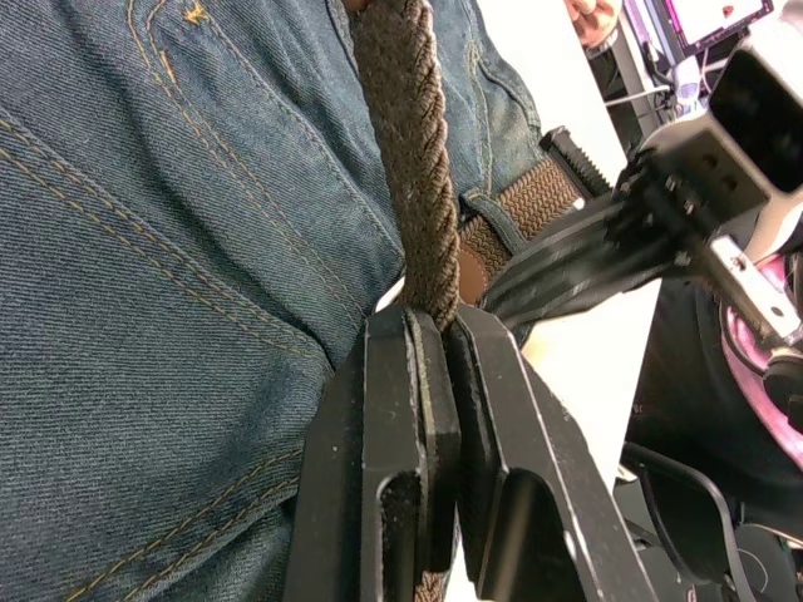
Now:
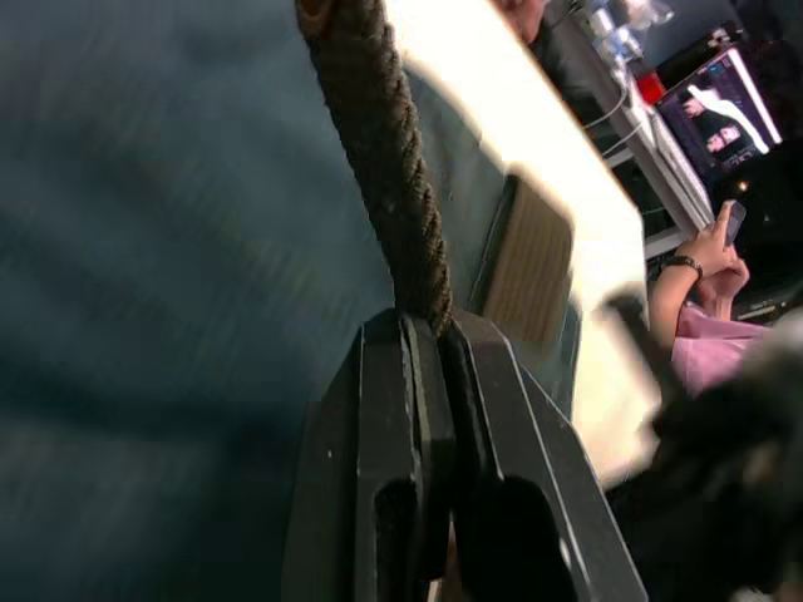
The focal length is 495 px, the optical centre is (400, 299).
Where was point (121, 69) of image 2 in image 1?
out of view
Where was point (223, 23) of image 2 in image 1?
out of view
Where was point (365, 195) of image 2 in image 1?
on the gripper
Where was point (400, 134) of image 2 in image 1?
on the gripper
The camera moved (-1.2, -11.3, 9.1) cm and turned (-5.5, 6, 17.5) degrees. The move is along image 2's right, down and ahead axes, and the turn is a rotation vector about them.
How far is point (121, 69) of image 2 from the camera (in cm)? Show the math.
In image 1: out of view, so can't triangulate
Depth by eye ~ 14.1 cm
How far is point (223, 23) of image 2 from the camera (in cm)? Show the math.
In image 1: out of view, so can't triangulate
Depth by eye ~ 17.7 cm
